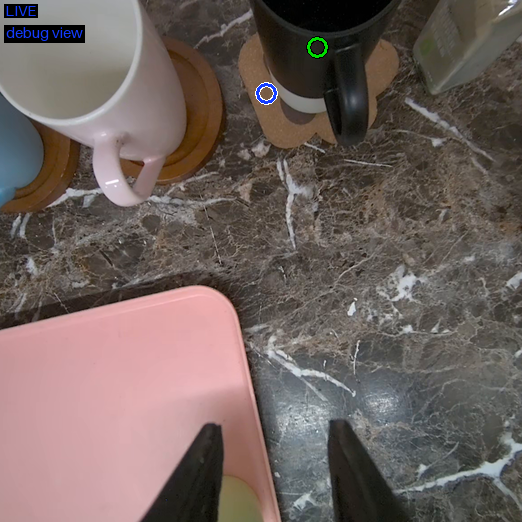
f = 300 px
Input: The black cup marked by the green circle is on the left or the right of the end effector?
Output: right
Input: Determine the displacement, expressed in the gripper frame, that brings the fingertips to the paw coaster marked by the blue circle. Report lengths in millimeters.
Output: left 5, then up 95, then forward 217
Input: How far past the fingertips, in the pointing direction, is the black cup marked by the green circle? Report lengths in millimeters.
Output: 118
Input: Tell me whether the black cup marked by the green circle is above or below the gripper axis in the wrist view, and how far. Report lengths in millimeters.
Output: up 111
